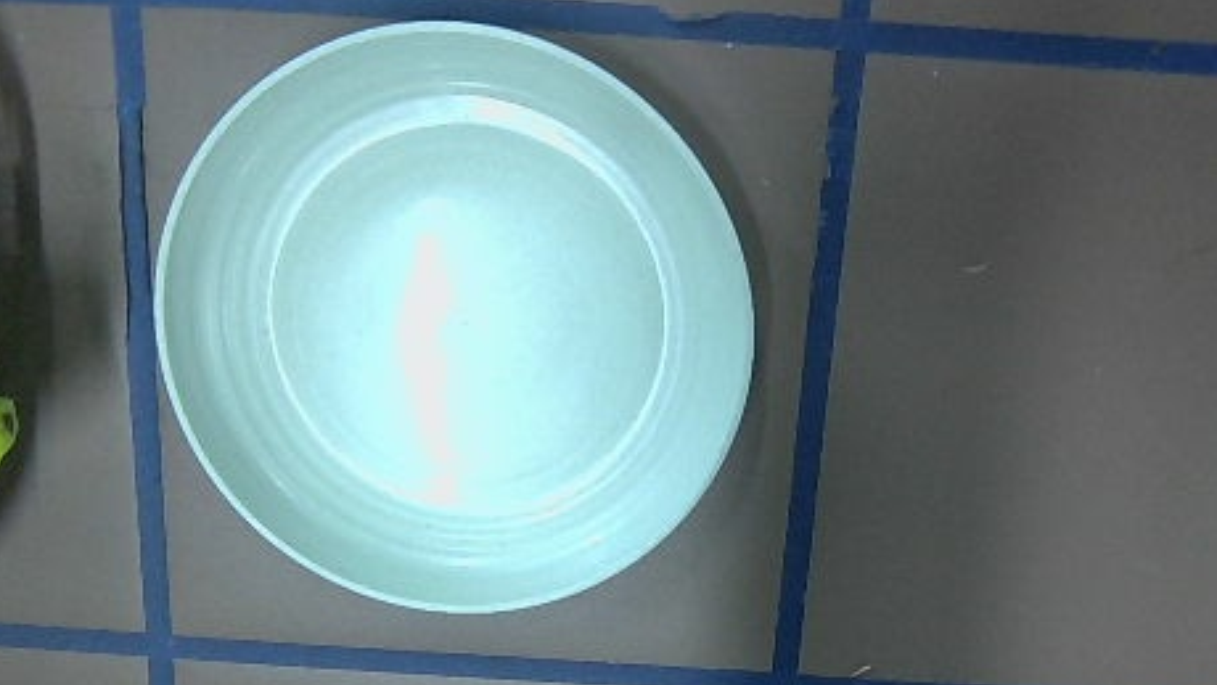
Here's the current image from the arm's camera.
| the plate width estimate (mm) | 197 |
